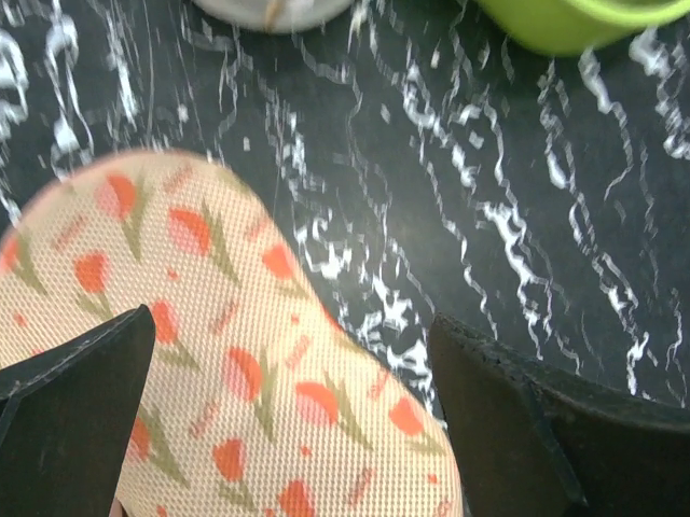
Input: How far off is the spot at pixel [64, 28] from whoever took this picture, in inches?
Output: 12.0 in
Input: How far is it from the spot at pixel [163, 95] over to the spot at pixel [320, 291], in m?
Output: 0.174 m
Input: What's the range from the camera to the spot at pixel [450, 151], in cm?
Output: 34.5 cm
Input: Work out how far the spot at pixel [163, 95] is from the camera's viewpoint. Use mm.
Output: 311 mm
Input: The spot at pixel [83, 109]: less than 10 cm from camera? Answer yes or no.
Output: no
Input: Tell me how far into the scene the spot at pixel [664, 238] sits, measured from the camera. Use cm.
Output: 36.7 cm
